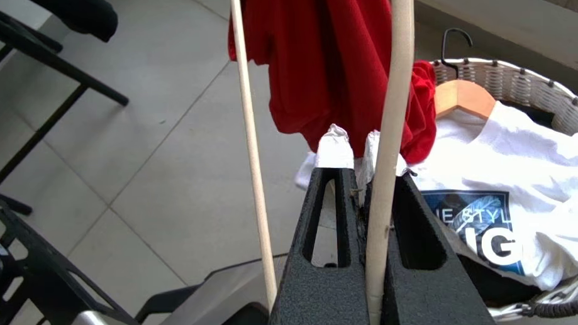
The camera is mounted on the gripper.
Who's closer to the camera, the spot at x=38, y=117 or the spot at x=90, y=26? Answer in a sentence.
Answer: The spot at x=90, y=26 is closest.
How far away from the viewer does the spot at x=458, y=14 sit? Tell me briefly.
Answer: 883 mm from the camera.
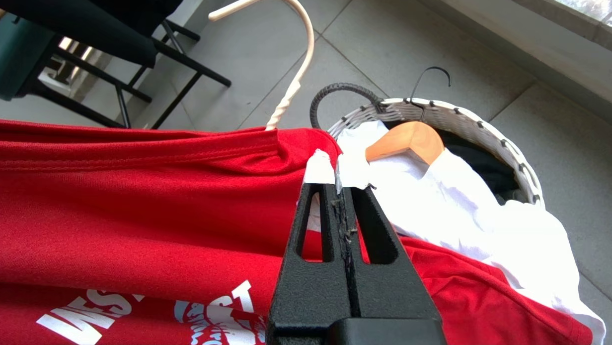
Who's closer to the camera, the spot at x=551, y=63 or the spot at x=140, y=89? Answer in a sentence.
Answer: The spot at x=551, y=63 is closest.
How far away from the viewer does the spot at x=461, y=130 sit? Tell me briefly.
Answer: 498 mm from the camera.
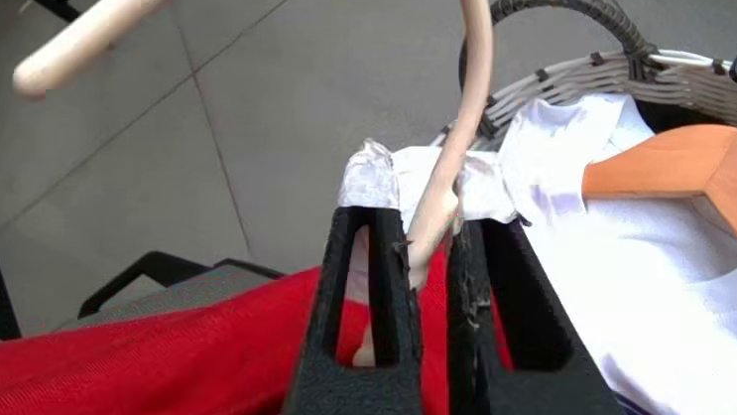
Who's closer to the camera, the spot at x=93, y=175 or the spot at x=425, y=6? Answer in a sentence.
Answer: The spot at x=425, y=6 is closest.
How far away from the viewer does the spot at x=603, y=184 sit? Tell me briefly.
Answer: 409 mm from the camera.
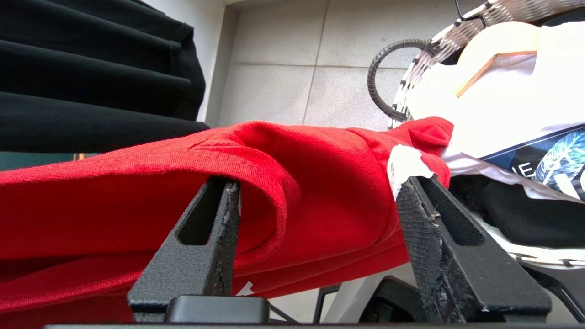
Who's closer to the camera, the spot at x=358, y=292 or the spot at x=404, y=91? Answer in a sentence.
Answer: The spot at x=404, y=91 is closest.
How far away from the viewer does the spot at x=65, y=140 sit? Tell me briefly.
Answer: 418 mm from the camera.
